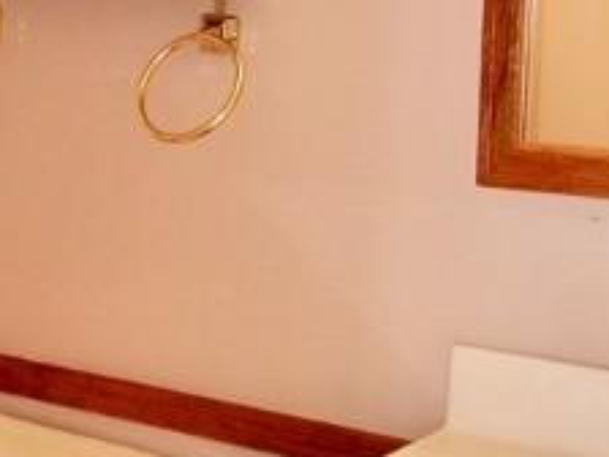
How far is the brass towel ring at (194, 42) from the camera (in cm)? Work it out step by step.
Endpoints: (204, 11), (204, 141)
Real size ≈ 17.4 cm
Size in pixels = 141 - 11 = 130 px
Focal length ≈ 1580 px
Depth = focal length × real size / size in pixels = 1580 × 17.4 / 130 = 211.5 cm
